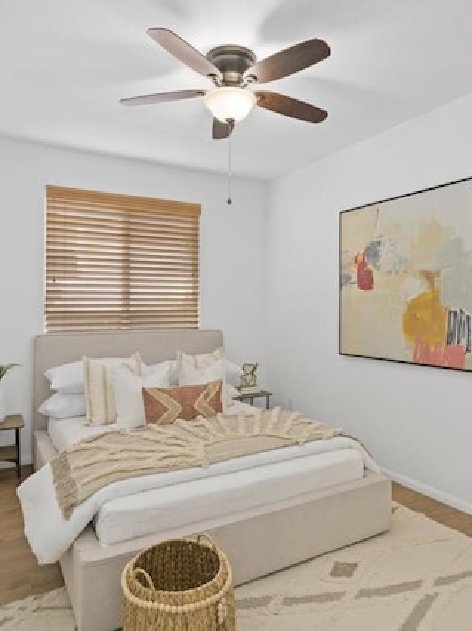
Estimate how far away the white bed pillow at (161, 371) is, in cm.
369.1
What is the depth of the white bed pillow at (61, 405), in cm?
352.1
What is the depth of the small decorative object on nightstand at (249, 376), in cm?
460.5
